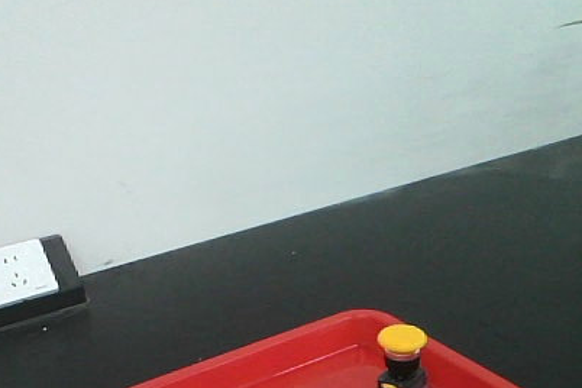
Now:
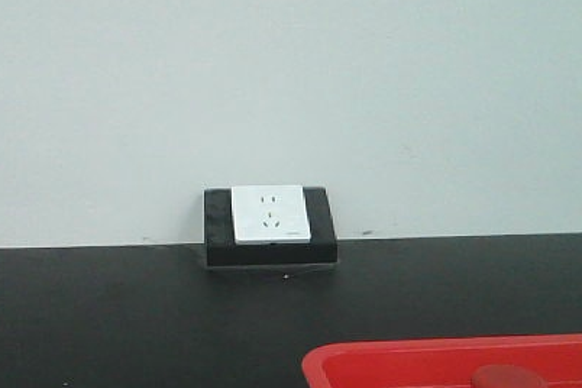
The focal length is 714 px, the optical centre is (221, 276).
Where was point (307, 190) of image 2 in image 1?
[45, 241]
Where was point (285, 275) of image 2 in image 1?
[43, 328]
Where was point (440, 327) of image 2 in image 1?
[179, 348]
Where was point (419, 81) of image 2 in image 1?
[118, 128]
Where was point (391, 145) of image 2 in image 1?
[108, 186]
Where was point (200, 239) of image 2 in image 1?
out of view
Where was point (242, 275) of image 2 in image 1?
[4, 338]
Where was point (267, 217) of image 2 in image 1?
[13, 278]
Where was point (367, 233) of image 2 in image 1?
[107, 263]
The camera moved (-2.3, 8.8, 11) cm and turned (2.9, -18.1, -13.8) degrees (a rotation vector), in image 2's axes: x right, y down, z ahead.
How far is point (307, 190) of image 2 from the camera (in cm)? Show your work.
Same point in image 1: (45, 241)
Lens distortion: small
Without the rotation = (45, 241) rotated by (-2.9, 18.1, 13.8) degrees = (281, 264)
Parallax in y = 264 - 190 = 74 px
Pixels from centre = 264 - 276 = -12 px
Depth = (focal length × move down - pixels from centre × move ahead) / parallax = (714 × 8.8 - (-12) × 11) / 74 = (6283.2 - (-132)) / 74 = 6415.2 / 74 = 86.7 cm
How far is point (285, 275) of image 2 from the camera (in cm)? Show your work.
Same point in image 1: (43, 328)
Lens distortion: small
Without the rotation = (43, 328) rotated by (-2.9, 18.1, 13.8) degrees = (259, 346)
Parallax in y = 346 - 275 = 71 px
Pixels from centre = 346 - 276 = 70 px
Depth = (focal length × move down - pixels from centre × move ahead) / parallax = (714 × 8.8 - 70 × 11) / 71 = (6283.2 - 770) / 71 = 5513.2 / 71 = 77.7 cm
